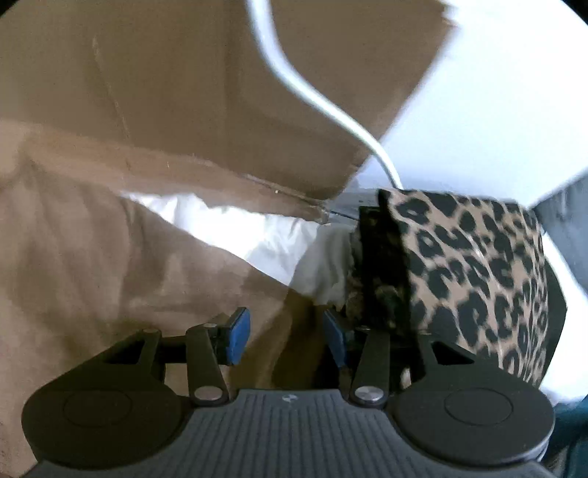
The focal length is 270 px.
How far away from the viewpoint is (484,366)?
0.058 meters

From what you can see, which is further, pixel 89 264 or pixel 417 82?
pixel 89 264

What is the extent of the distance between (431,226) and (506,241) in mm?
69

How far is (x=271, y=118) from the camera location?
0.562ft

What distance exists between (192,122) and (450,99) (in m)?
0.185

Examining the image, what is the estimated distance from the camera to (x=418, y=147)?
166 millimetres

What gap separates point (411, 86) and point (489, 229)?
107mm

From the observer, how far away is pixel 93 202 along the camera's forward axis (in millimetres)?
190

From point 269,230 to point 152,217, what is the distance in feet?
0.314

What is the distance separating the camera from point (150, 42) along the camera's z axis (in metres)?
0.116

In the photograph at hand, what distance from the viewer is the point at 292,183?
244 mm

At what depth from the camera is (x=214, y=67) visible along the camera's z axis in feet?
0.443

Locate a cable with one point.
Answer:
(312, 96)

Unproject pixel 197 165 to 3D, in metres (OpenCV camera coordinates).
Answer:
(-0.091, -0.081, 0.242)

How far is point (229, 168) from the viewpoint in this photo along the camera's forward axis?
24.3 cm

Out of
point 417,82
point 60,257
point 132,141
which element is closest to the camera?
point 417,82

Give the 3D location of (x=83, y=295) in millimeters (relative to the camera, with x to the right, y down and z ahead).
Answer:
(-165, 36, 166)

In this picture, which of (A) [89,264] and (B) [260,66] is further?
(A) [89,264]
